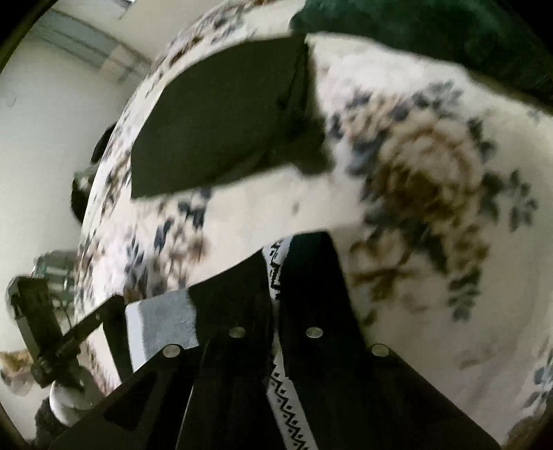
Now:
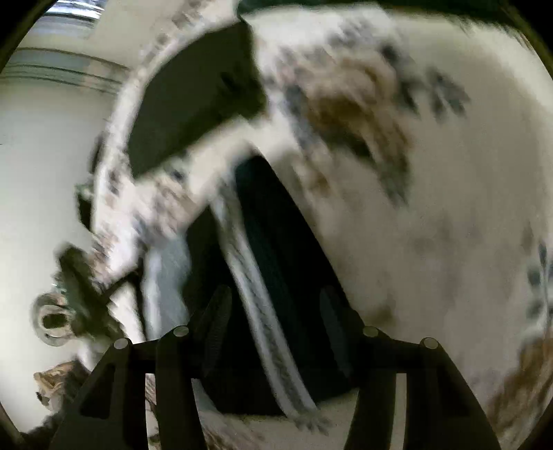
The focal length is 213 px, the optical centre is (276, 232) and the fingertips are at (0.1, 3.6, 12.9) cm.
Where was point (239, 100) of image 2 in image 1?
[292, 139]
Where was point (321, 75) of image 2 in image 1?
[398, 136]
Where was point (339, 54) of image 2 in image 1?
[421, 115]
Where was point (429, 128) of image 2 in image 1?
[505, 239]
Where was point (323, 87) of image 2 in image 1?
[399, 152]
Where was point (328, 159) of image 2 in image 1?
[394, 247]
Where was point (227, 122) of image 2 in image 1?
[270, 163]
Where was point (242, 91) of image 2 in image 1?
[300, 129]
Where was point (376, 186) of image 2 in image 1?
[442, 293]
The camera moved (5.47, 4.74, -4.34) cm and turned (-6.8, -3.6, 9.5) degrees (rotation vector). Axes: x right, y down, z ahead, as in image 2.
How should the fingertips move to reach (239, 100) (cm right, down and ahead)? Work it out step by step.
In image 1: (292, 139)
Lens distortion: too large to triangulate
Estimated depth ≈ 21.2 cm
Right of the camera ≈ -4.3 cm
Down from the camera ≈ -15.3 cm
From the fingertips = (right, down, depth) - fingertips = (-4.3, -15.3, 21.2) - (0.1, 3.6, 12.9) = (-4.4, -18.9, 8.3) cm
If I closed now, would that point be between the fingertips? no
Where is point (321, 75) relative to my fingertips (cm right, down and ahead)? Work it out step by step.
In image 1: (398, 136)
Lens distortion: too large to triangulate
Estimated depth ≈ 18.2 cm
Right of the camera ≈ 4.9 cm
Down from the camera ≈ -17.0 cm
From the fingertips = (right, down, depth) - fingertips = (4.9, -17.0, 18.2) - (0.1, 3.6, 12.9) = (4.8, -20.6, 5.3) cm
If I closed now, would that point be between the fingertips? no
